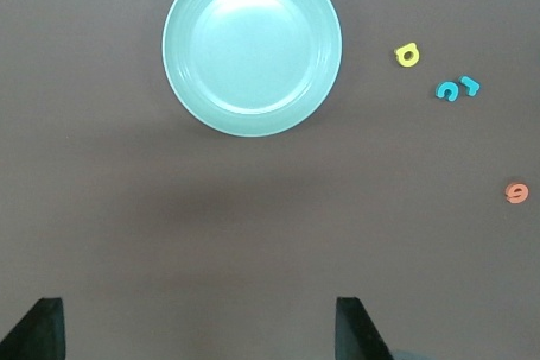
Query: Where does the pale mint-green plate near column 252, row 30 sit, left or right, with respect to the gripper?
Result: Right, that's it.
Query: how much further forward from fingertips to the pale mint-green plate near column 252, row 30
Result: Close to 371 mm.
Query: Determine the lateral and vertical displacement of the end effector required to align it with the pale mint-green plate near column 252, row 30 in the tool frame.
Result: It's 34 mm right and 147 mm up in the gripper's frame.
